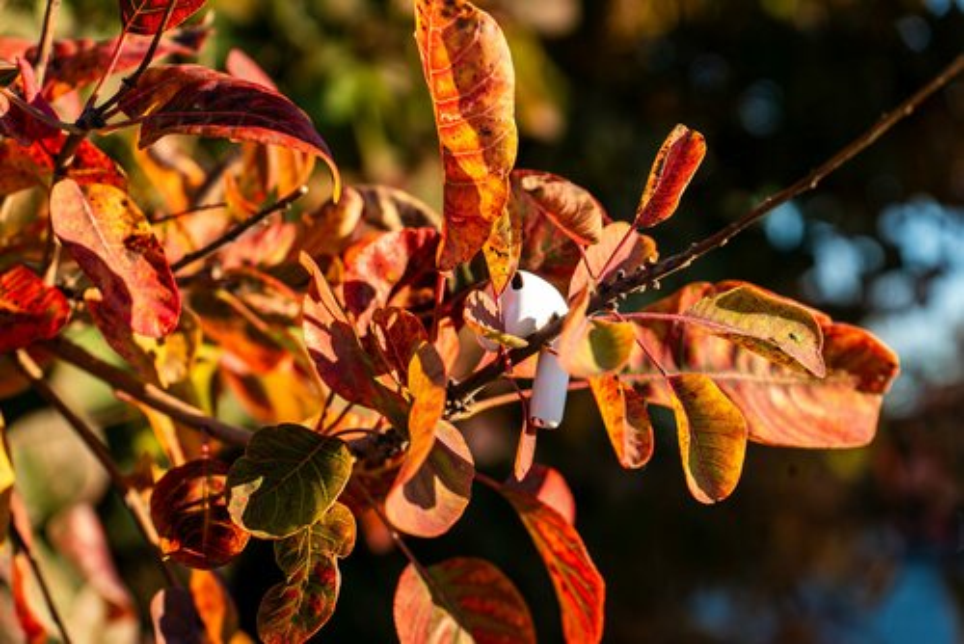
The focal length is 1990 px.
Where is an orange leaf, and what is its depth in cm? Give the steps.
Pixel: (116, 257)
Endpoints: (66, 180), (166, 334)
Size in pixels = sqrt((166 - 66)**2 + (334 - 180)**2) = 184 px
Physical size ~ 3.5 cm
Depth = focal length * physical size / size in pixels = 1990 * 3.5 / 184 = 37.9 cm
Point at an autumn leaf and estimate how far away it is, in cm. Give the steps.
Pixel: (220, 110)
Endpoints: (130, 91), (326, 145)
Size in pixels = sqrt((326 - 130)**2 + (145 - 91)**2) = 203 px
Physical size ~ 3.8 cm
Depth = focal length * physical size / size in pixels = 1990 * 3.8 / 203 = 37.3 cm
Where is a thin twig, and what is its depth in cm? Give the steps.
Pixel: (99, 456)
Endpoints: (22, 351), (176, 585)
Size in pixels = sqrt((176 - 22)**2 + (585 - 351)**2) = 280 px
Physical size ~ 6.3 cm
Depth = focal length * physical size / size in pixels = 1990 * 6.3 / 280 = 44.8 cm
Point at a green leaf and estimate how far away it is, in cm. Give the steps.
Pixel: (764, 326)
Endpoints: (700, 299), (820, 349)
Size in pixels = sqrt((820 - 700)**2 + (349 - 299)**2) = 130 px
Physical size ~ 2.4 cm
Depth = focal length * physical size / size in pixels = 1990 * 2.4 / 130 = 36.7 cm
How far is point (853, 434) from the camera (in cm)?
43.2
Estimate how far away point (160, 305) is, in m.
0.381
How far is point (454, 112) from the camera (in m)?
0.364
